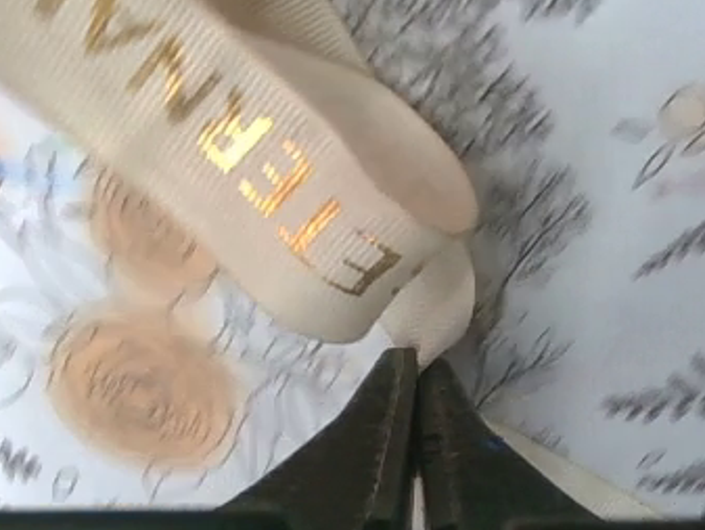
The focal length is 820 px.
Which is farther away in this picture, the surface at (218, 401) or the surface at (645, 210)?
surface at (218, 401)
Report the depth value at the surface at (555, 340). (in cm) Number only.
14.3
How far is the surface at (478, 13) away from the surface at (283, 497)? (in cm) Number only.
7.5
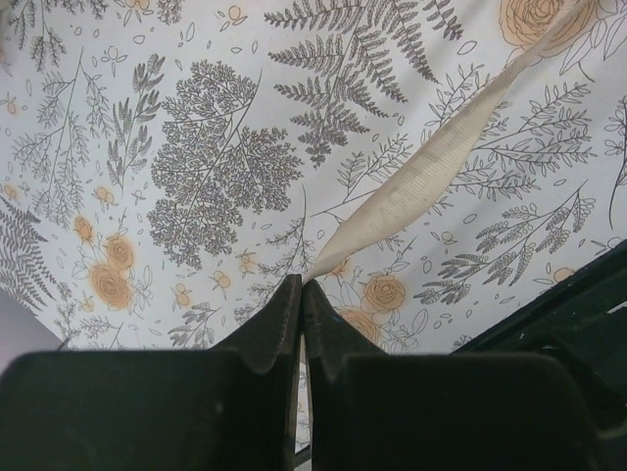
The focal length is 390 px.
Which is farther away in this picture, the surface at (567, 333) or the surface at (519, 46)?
surface at (567, 333)
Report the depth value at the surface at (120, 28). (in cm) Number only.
24.5
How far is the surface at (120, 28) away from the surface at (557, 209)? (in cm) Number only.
28.5
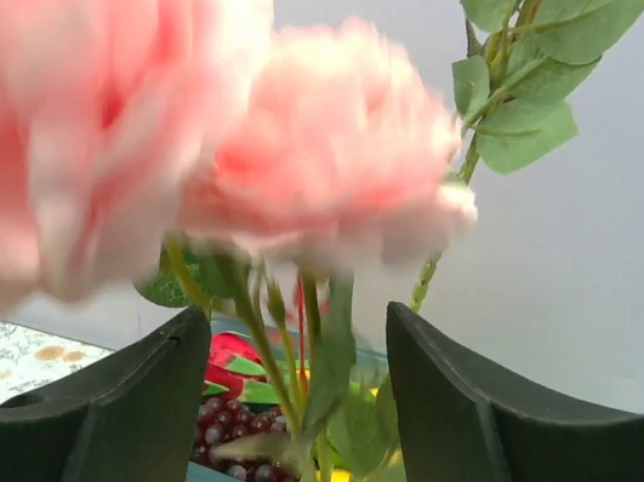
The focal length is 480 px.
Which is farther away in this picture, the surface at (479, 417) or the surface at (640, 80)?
surface at (640, 80)
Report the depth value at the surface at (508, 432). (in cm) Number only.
6.0
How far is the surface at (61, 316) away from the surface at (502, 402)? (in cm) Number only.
81.0
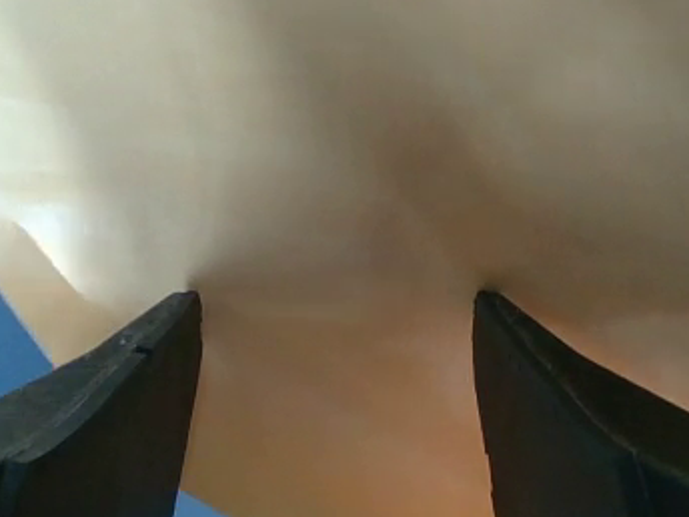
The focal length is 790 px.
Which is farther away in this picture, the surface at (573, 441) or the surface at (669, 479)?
surface at (573, 441)
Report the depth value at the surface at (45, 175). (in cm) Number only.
16.0
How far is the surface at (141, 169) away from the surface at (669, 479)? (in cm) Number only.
11.7
